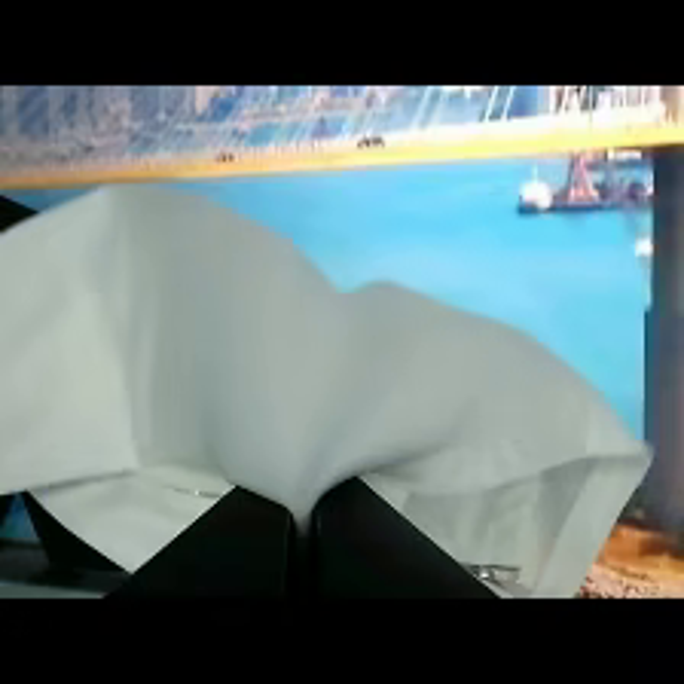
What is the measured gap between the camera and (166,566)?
149 mm
